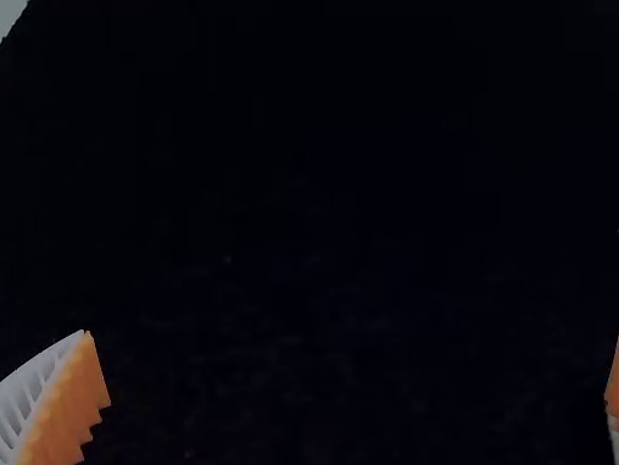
what depth is the surface at (x=261, y=421) at
Write numbers in words.
nine inches
I'd like to know which is nearer the camera: the surface at (x=239, y=347) or the surface at (x=88, y=377).
the surface at (x=88, y=377)
Which sits further from the lens, the surface at (x=81, y=396) or the surface at (x=6, y=248)?
the surface at (x=6, y=248)
Please report the distance between the lens and the surface at (x=615, y=342). Write numbers in words.
ten inches
What's the range from the camera to the surface at (x=154, y=250)? Write numbers in words.
ten inches
